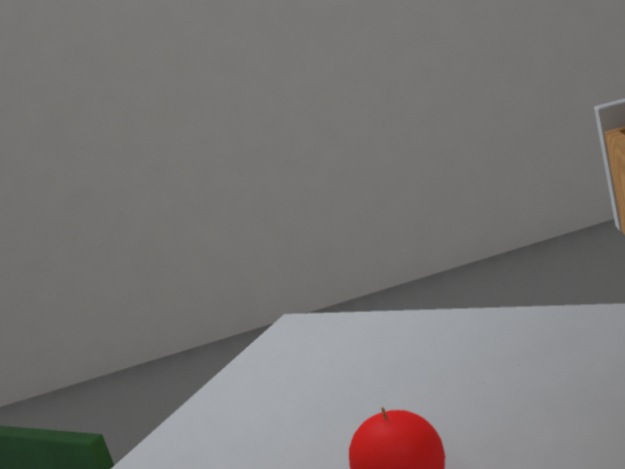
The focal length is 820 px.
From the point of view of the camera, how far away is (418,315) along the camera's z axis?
0.968 m

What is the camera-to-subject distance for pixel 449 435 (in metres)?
0.711

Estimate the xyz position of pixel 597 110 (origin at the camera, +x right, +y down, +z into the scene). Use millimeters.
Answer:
(218, -95, 640)

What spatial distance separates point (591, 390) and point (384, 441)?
0.714 feet

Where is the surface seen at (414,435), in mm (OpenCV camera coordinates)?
(76, 149, 613)

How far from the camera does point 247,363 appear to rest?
968 mm

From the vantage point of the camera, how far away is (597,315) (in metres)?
0.849

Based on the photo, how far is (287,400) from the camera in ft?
2.790

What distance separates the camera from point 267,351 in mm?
986

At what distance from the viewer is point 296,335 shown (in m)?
1.009

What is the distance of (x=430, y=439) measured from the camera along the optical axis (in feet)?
2.026

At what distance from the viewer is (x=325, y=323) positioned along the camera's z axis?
40.20 inches

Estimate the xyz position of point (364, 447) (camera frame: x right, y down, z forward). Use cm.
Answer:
(3.9, 16.0, 61.7)
